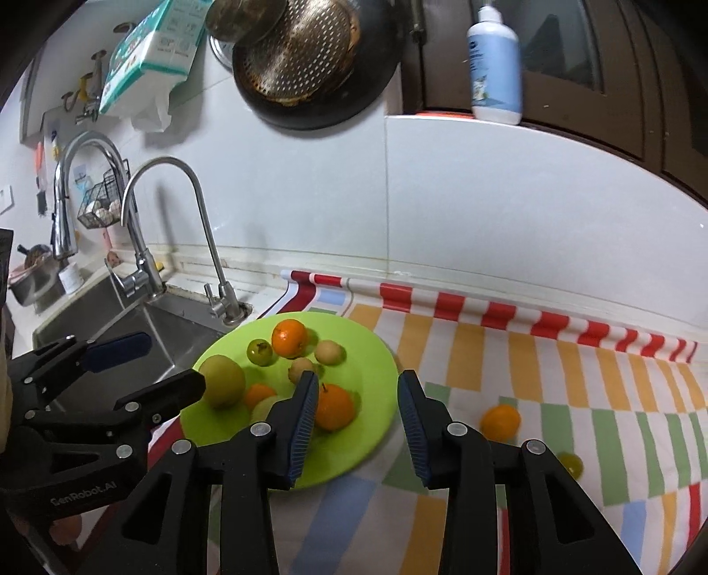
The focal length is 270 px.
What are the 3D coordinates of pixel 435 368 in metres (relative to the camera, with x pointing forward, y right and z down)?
(0.276, 0.082, 0.068)

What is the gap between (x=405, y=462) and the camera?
19.2 centimetres

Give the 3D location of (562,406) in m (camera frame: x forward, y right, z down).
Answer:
(0.209, 0.212, 0.106)

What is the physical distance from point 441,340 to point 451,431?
25.4cm

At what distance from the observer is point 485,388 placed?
0.247 meters

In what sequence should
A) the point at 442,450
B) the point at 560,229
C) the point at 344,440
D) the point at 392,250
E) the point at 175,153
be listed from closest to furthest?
the point at 442,450 < the point at 344,440 < the point at 560,229 < the point at 392,250 < the point at 175,153

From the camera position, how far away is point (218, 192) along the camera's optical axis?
39.7 centimetres

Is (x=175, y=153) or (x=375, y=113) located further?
(x=175, y=153)

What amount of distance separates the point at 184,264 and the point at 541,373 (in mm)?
677

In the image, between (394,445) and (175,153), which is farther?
(175,153)

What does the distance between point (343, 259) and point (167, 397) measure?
0.310 m

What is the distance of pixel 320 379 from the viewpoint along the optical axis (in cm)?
26.6

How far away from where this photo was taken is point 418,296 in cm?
33.5

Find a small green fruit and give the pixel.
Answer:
(571, 462)

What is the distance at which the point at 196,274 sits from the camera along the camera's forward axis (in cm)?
50.8

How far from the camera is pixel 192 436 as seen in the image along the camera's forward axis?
0.191 m

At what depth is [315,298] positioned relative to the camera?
40.4cm

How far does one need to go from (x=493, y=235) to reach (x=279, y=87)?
30.4cm
